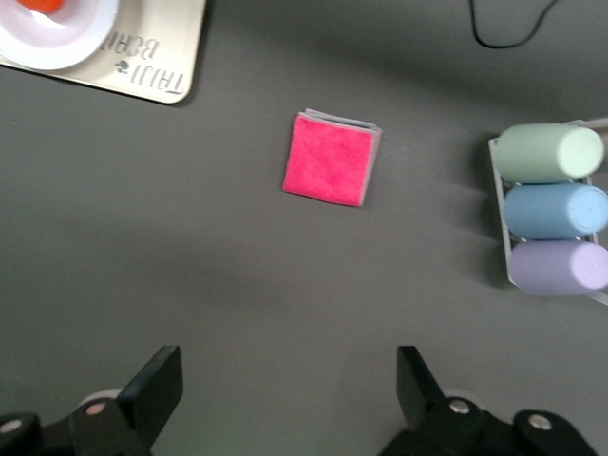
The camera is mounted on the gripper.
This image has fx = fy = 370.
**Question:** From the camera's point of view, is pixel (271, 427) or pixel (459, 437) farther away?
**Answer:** Pixel (271, 427).

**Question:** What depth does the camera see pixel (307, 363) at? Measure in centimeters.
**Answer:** 59.9cm.

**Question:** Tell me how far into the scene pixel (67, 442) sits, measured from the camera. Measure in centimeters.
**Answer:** 10.0cm.

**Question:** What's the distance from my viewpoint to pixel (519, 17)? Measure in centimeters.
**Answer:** 51.1cm.

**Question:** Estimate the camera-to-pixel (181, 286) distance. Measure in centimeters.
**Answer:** 58.6cm.

